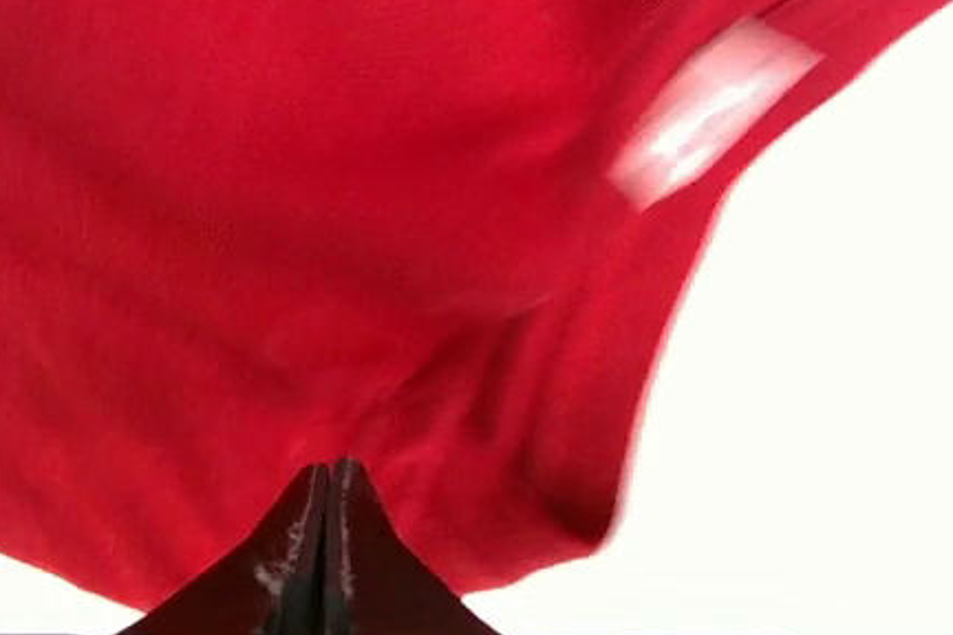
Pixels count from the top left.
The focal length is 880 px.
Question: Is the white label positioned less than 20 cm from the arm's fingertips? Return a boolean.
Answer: True

